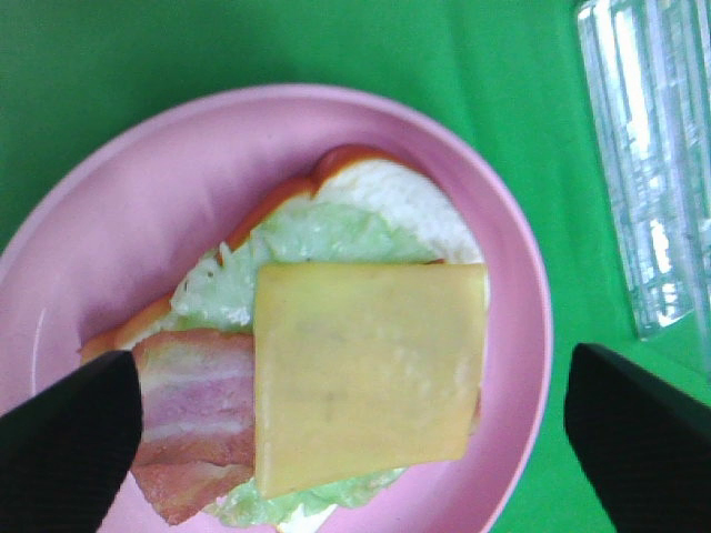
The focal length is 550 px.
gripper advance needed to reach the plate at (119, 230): 7 centimetres
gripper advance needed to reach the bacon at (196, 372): 5 centimetres
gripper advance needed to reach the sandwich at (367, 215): 8 centimetres
